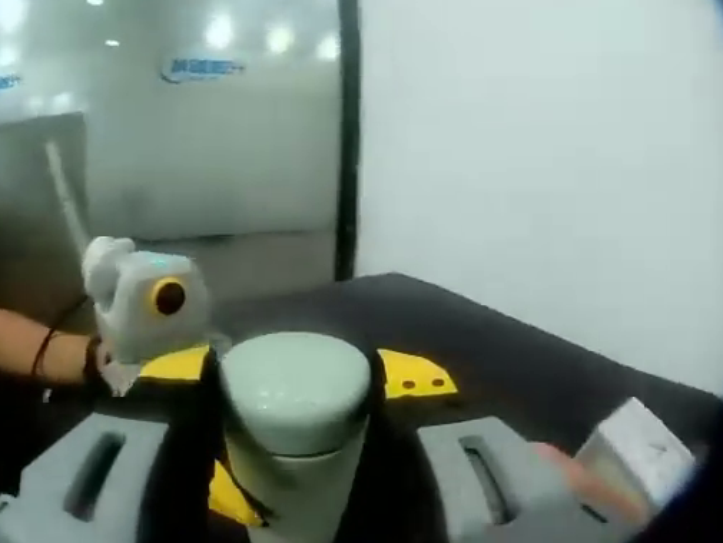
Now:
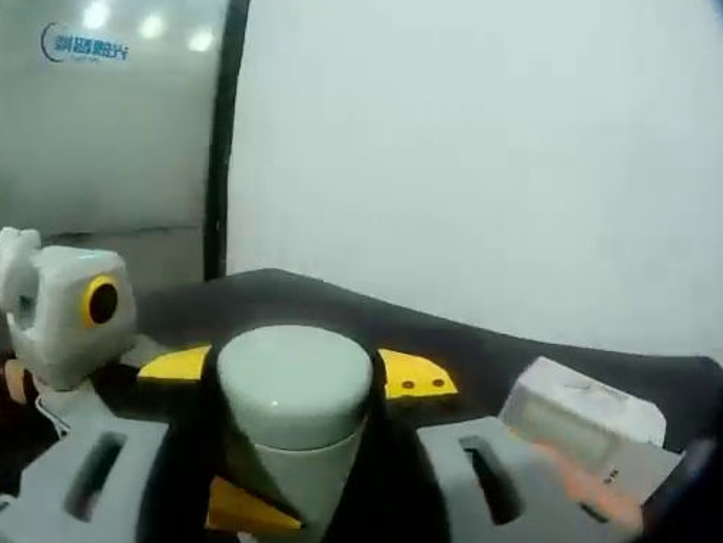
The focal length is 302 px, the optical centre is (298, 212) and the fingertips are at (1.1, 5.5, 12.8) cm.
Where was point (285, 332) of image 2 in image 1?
[286, 338]
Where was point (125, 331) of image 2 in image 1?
[194, 323]
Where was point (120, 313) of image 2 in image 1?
[189, 307]
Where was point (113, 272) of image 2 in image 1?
[182, 274]
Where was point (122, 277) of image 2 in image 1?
[193, 278]
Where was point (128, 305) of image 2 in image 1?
[198, 301]
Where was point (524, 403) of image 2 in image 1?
[595, 456]
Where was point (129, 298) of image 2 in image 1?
[201, 295]
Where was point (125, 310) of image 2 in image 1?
[194, 305]
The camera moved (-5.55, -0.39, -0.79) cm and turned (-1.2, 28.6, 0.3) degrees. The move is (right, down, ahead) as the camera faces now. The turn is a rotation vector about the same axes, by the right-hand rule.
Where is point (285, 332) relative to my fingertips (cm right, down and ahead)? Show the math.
In image 1: (286, 338)
Lens distortion: small
Without the rotation = (286, 338) rotated by (1.2, -28.6, -0.3) degrees = (119, 351)
Parallax in x = 119 − 285 = -166 px
Pixels from centre = 119 − 298 = -179 px
Depth = (focal length × move right − pixels from centre × move ahead) ÷ parallax = (302 × (-5.55) − (-179) × (-0.79)) ÷ (-166) = (-1676.1 − 141.41) ÷ (-166) = -1817.51 ÷ (-166) = 10.9 cm
Right of the camera ≈ -0.5 cm
Down from the camera ≈ 4.6 cm
Offset = (right, down, depth) − fingertips = (-0.5, 4.6, 10.9) − (1.1, 5.5, 12.8) = (-1.6, -0.9, -1.9) cm
Between the fingers? yes
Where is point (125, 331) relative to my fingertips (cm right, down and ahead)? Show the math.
In image 1: (194, 323)
Lens distortion: too large to triangulate
Depth by eye ≈ 14.1 cm
Right of the camera ≈ -9.8 cm
Down from the camera ≈ 6.7 cm
Offset = (right, down, depth) − fingertips = (-9.8, 6.7, 14.1) − (1.1, 5.5, 12.8) = (-10.9, 1.2, 1.3) cm
Between the fingers? no
